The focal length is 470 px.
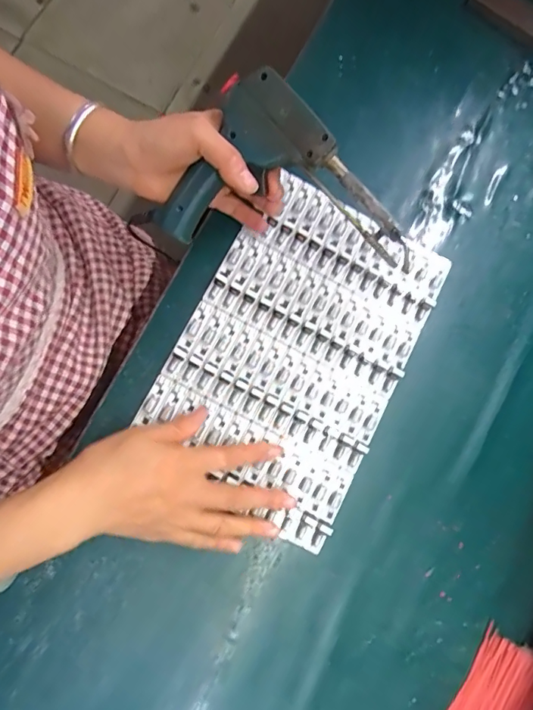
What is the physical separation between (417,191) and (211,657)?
46.6 centimetres

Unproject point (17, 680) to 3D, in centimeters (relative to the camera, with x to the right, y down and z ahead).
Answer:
(-19.1, 25.0, 36.2)

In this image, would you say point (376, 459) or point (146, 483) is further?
point (376, 459)

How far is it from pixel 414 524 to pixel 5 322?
0.368 meters

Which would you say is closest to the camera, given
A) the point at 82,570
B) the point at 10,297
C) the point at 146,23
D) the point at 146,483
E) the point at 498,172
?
the point at 10,297

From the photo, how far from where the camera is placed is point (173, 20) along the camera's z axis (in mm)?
1348

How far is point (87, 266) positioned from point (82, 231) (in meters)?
0.037

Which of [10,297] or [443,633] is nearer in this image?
[10,297]

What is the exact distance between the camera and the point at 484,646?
1.349ft

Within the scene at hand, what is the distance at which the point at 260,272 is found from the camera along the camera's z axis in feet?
1.427

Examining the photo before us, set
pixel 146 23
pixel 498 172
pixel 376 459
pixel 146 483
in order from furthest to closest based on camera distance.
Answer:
1. pixel 146 23
2. pixel 498 172
3. pixel 376 459
4. pixel 146 483

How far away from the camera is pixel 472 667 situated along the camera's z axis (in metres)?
0.410

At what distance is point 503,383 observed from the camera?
1.498 feet

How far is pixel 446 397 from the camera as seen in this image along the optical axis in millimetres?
442

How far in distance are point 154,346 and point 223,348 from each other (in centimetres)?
6.1

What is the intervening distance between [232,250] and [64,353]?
0.587ft

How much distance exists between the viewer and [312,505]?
0.411m

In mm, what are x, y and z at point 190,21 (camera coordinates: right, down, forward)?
(-215, -944, 1332)

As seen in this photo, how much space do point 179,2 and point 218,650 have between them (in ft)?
5.080

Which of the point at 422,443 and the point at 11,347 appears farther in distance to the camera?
the point at 422,443

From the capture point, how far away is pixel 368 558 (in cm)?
41.3

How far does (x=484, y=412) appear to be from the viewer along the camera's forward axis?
0.448m

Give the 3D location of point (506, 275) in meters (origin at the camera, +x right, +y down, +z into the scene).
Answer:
(0.240, -0.080, 0.470)
